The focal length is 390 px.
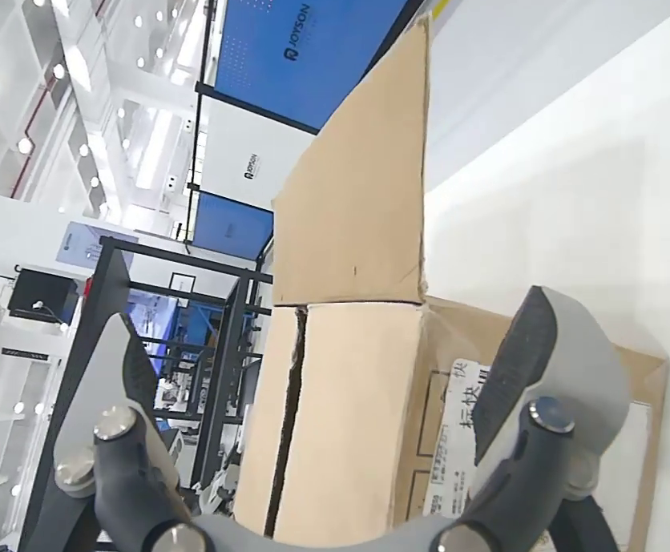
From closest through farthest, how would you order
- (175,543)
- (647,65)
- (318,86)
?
(175,543) → (647,65) → (318,86)

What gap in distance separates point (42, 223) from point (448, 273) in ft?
13.936

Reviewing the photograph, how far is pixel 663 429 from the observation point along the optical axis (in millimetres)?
192

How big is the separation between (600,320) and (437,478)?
16.5cm

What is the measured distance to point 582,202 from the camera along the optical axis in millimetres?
266

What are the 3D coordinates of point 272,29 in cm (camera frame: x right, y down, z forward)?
(-40.3, -149.2, 236.3)

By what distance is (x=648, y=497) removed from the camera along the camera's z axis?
188 mm

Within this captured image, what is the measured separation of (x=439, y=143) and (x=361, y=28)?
42.16 inches

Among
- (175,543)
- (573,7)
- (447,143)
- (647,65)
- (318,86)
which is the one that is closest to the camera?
(175,543)

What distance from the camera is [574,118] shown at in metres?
0.284

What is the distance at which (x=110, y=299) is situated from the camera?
3.195 ft

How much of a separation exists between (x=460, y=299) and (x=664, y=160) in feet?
0.657

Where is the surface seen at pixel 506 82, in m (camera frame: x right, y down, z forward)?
(0.629, -0.708, 1.437)

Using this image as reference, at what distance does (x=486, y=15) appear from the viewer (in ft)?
5.379

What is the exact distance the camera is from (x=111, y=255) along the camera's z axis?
0.906 m

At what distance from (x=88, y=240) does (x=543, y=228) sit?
414.7 centimetres

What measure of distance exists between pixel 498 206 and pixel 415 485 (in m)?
0.275

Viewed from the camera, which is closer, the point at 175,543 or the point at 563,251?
the point at 175,543

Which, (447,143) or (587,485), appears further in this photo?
(447,143)

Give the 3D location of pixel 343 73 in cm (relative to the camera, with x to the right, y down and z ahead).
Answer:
(3.0, -135.1, 264.5)

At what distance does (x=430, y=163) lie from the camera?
1.859 m

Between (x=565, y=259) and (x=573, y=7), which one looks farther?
(x=573, y=7)

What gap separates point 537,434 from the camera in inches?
2.79
